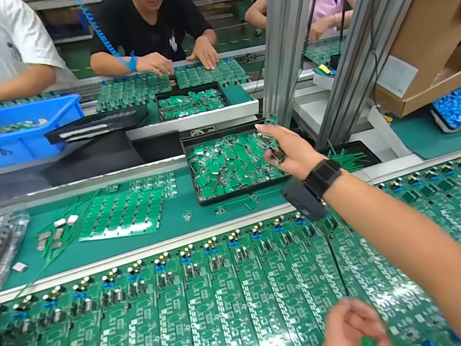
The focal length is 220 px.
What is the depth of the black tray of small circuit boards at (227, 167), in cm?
52.9
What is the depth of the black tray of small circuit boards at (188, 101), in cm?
74.2
